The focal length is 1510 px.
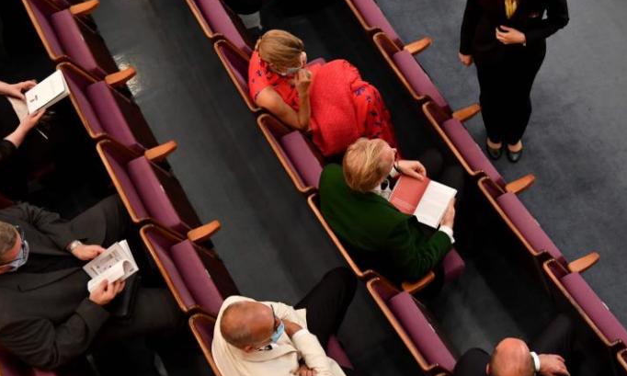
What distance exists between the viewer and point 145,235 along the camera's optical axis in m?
3.99

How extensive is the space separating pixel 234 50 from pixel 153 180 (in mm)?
529

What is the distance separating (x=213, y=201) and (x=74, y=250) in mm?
1135

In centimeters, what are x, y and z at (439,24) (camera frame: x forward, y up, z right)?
(596, 65, 50)

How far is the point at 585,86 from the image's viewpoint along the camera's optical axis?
553cm

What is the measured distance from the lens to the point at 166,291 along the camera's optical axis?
4435 millimetres

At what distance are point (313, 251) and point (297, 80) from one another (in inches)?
36.7

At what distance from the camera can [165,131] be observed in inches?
220

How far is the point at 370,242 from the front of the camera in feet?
13.0

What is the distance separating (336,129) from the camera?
4444 mm

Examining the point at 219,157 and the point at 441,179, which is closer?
the point at 441,179

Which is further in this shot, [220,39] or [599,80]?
[599,80]

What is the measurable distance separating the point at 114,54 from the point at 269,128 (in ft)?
5.67

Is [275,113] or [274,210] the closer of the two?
[275,113]

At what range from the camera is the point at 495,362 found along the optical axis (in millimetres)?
3381

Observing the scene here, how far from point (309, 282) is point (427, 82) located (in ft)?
2.59

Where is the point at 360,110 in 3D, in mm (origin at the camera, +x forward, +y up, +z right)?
(4428, 226, 139)

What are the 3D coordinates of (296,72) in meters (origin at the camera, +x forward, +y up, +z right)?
(4.34, 0.33, -0.05)

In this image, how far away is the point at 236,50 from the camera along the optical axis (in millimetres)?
4733

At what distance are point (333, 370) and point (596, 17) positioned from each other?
2496 millimetres

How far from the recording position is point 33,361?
149 inches
